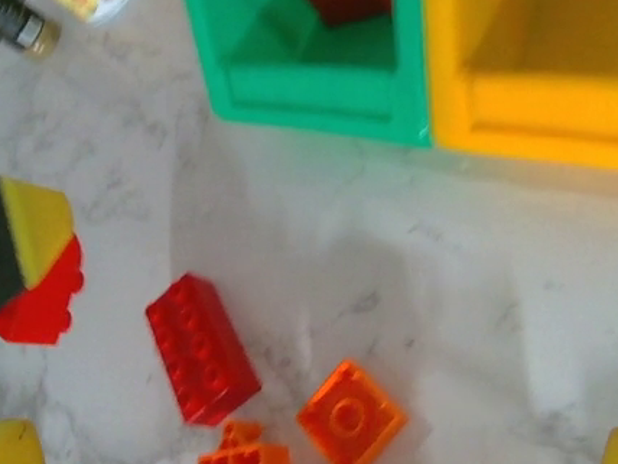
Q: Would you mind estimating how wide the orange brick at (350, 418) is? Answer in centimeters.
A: 3.3
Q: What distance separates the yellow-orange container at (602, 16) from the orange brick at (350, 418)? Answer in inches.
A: 7.3
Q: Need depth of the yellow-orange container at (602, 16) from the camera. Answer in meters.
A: 0.224
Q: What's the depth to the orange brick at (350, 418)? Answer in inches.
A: 8.4
